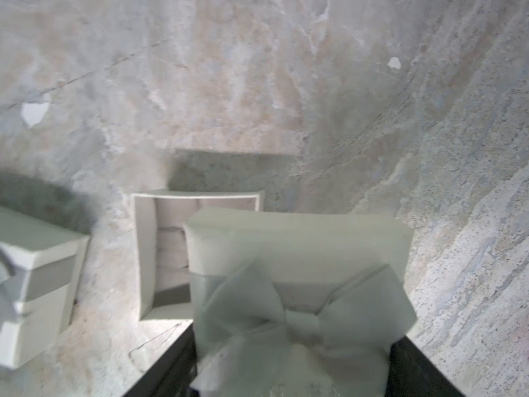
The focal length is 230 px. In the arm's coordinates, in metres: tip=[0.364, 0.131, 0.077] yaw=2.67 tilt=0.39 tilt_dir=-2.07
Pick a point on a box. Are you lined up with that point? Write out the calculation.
Box: pixel (41, 251)
Spot straight below the gripper: (288, 265)
Offset right in the image ~ -0.146 m
Offset up in the image ~ 0.020 m
Image right, in the arm's axes = (cos(yaw), sin(yaw)) = (cos(2.67), sin(2.67)) = (-0.891, 0.454)
Image up, in the arm's axes = (-sin(yaw), cos(yaw)) = (-0.454, -0.891)
Move = offset right * image right + offset up * image up = -0.146 * (-0.891, 0.454) + 0.020 * (-0.454, -0.891) = (0.121, -0.084) m
Target = tip + move = (0.364, 0.131) + (0.121, -0.084) = (0.485, 0.047) m
Distance to move = sqrt(0.121**2 + (-0.084)**2) = 0.147 m
Lined up (within 0.02 m)? 0.147 >= 0.02, so no
